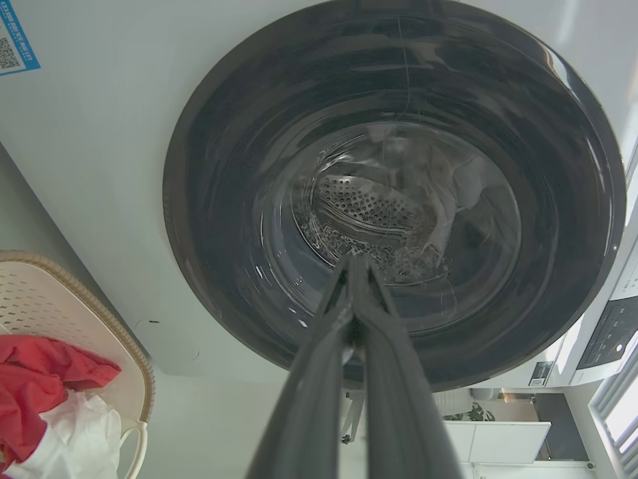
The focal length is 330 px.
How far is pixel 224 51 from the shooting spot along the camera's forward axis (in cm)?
31.4

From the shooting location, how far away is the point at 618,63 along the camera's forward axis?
24.6cm

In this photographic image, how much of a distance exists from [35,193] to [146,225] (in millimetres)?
157

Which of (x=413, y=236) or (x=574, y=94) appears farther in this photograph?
(x=413, y=236)

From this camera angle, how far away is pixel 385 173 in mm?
390

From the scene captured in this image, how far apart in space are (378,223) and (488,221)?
0.136m

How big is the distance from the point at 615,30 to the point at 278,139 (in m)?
0.312

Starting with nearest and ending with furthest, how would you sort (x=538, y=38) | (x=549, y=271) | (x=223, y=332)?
(x=538, y=38) < (x=549, y=271) < (x=223, y=332)

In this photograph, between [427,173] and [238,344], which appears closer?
[427,173]

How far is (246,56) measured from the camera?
30.4cm

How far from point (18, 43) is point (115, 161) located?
139mm

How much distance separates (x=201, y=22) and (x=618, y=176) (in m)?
0.414

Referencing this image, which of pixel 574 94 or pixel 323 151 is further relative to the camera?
pixel 323 151

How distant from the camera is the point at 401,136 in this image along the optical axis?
0.349 metres

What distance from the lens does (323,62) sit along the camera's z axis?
0.973 feet

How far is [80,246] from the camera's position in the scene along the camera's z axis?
0.520m

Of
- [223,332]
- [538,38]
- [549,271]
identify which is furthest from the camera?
[223,332]

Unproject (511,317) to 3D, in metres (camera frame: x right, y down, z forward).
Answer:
(0.245, 0.099, 0.385)

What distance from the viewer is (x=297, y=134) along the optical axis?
1.152 feet

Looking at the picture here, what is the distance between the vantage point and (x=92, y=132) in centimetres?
39.7

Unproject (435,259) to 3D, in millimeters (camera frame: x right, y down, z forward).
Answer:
(161, 27, 432)

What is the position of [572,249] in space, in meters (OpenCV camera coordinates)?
(0.274, 0.010, 0.321)

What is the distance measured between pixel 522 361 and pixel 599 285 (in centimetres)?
14.4
